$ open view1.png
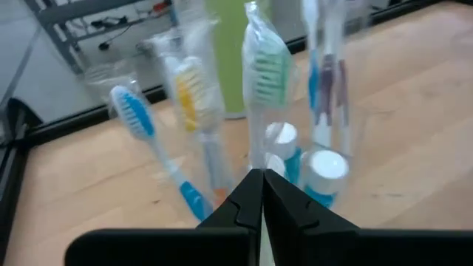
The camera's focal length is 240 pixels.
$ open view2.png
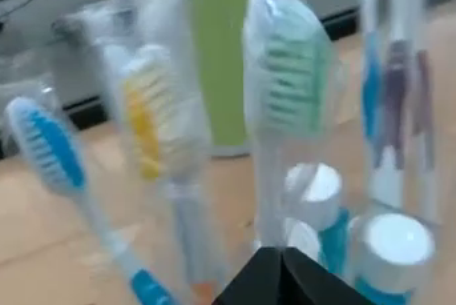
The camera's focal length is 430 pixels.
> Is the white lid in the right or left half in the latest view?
right
